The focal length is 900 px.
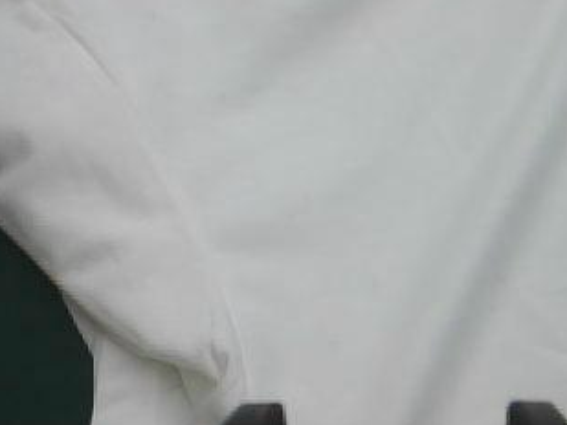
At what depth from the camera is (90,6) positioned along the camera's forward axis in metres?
0.393

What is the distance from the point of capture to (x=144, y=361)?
13.84 inches

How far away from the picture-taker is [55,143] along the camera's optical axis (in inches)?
14.48

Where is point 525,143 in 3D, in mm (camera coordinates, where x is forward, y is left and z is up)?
(375, -102, 29)

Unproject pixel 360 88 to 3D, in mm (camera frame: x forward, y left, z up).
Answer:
(384, -33, 53)

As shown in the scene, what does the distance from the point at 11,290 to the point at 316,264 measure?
118 mm

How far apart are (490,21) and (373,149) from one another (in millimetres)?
80

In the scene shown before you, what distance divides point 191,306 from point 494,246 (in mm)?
123

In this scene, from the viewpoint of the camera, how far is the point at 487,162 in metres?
0.373

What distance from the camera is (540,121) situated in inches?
14.86

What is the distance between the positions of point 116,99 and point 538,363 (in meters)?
0.198

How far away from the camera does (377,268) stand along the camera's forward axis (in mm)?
361

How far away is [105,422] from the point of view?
0.347 m

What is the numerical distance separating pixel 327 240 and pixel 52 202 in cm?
10.6

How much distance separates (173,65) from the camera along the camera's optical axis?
1.271 ft

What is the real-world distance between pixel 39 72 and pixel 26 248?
7.1cm

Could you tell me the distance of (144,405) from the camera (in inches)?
13.62

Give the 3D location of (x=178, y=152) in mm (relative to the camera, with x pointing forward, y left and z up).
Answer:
(375, 42, 24)
